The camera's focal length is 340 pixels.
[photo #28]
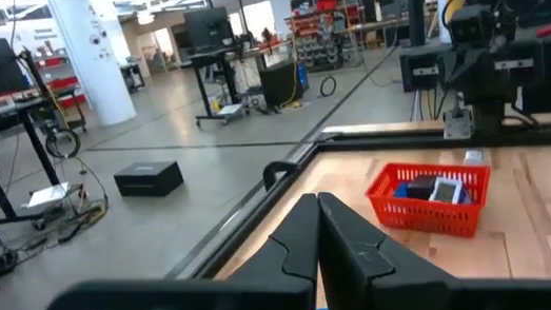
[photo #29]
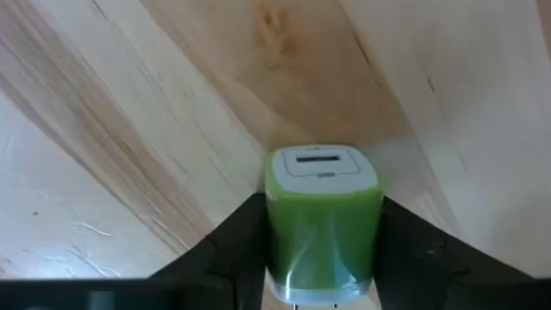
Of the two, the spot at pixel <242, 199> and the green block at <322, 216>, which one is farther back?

The spot at pixel <242, 199>

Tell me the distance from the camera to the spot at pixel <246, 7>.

0.08 m

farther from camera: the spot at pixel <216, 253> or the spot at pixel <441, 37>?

The spot at pixel <441, 37>

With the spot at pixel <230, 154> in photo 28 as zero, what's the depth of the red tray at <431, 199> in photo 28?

-2.96 m

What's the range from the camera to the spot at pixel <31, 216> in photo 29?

0.10 m

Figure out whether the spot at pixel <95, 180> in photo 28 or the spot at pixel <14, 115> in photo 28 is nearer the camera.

The spot at pixel <14, 115> in photo 28

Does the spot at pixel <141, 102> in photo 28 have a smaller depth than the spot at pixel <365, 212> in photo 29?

No

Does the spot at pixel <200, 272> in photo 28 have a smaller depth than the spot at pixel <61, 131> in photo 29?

No

